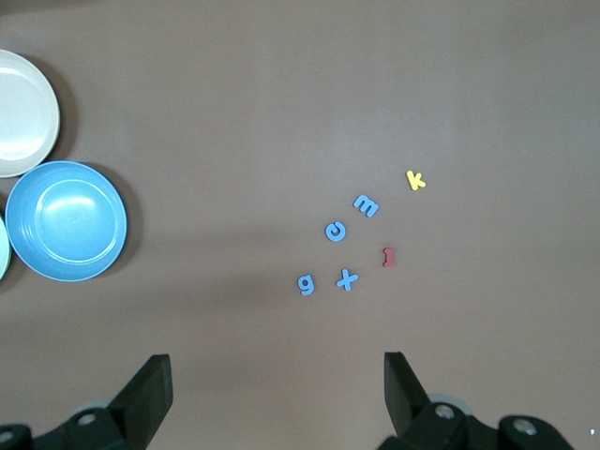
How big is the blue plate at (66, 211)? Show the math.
True size ≈ 19.5 cm
Edge pixels: (6, 221), (126, 221)
Size in pixels = 126 − 6 = 120 px
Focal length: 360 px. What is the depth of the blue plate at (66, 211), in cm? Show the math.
Distance = focal length × true size / size in pixels = 360 × 19.5 / 120 = 58.5 cm
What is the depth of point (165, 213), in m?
0.609
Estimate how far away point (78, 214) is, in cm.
60.7
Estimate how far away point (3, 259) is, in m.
0.610
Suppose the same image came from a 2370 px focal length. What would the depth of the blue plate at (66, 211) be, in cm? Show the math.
Distance = focal length × true size / size in pixels = 2370 × 19.5 / 120 = 385.1 cm
